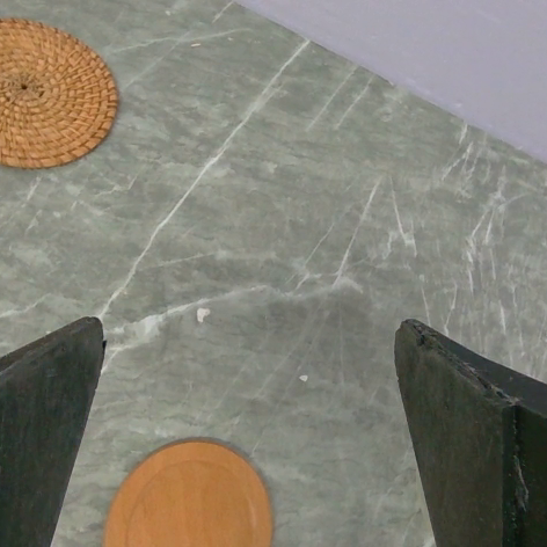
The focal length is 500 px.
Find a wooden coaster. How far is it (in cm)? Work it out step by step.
Location: (191, 497)
Edges: (116, 493), (267, 493)
Size in the image = 267 - 116 = 151 px
Real size ≈ 8.3 cm
Depth = focal length * real size / size in the image = 500 * 8.3 / 151 = 27.5 cm
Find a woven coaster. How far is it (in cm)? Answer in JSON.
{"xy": [21, 84], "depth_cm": 31.2}
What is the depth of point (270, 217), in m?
0.350
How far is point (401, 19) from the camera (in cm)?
38.9
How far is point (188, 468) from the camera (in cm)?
27.8
